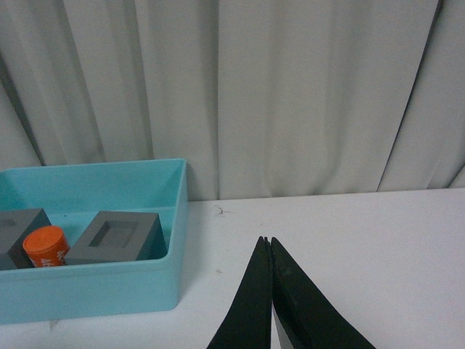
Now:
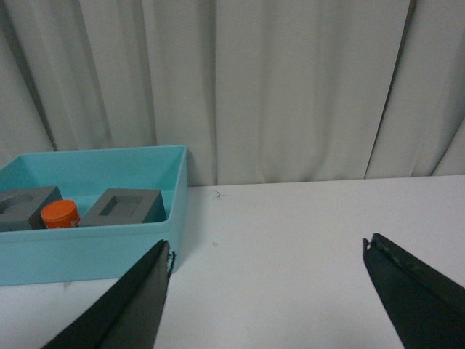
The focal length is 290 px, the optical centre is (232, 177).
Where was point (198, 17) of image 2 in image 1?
[199, 18]
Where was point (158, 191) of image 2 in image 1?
[156, 215]
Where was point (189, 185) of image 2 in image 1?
[189, 201]
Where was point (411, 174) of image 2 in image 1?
[427, 187]
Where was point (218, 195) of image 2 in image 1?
[220, 212]
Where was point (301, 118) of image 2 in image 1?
[311, 128]
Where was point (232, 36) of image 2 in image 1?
[237, 40]
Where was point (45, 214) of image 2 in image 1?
[28, 245]
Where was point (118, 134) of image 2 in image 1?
[110, 146]
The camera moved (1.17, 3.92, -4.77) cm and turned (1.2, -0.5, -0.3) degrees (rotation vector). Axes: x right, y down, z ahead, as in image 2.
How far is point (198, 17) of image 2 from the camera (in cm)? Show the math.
Match in image 1: (199, 18)
Lens distortion: small
Without the rotation = (199, 18) rotated by (-1.2, 0.5, 0.3) degrees = (203, 26)
Shift in y = 26 - 17 = 9 px, too small to triangulate
Depth by eye: about 44.7 cm
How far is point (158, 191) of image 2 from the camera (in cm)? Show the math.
Match in image 1: (156, 215)
Lens distortion: small
Without the rotation = (156, 215) rotated by (-1.2, 0.5, 0.3) degrees = (158, 221)
Shift in y = 221 - 191 = 30 px
Pixels from centre = 221 - 177 = 44 px
Depth = (focal length * move down - pixels from centre * move ahead) / shift = (290 * 3.92 - 44 * (-4.77)) / 30 = (1136.8 - (-209.88)) / 30 = 1346.68 / 30 = 44.9 cm
